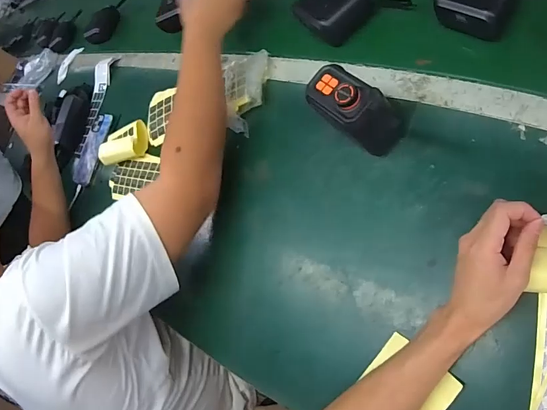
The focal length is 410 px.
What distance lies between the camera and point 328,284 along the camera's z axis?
0.444 m

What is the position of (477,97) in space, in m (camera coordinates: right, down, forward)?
(0.227, -0.121, 0.403)

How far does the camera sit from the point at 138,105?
2.498ft

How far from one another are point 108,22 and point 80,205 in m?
0.502

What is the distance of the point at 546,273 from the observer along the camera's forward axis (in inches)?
11.32

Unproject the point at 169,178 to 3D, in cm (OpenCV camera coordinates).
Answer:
(-12.8, -3.1, 48.7)

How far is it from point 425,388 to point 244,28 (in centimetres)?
68.6

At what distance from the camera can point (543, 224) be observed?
0.292m

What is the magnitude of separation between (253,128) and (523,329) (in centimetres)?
43.3

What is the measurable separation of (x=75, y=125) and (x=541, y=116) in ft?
3.000

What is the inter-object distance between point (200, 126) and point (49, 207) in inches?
16.76

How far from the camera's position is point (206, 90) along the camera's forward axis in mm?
516

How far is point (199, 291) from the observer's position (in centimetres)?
54.9

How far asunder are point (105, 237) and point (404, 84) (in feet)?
1.319

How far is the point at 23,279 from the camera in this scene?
40.7 cm

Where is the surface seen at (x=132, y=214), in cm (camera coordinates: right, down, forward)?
(-17.2, 1.2, 47.2)

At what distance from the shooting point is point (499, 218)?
0.292 metres

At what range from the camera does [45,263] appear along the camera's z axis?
419mm
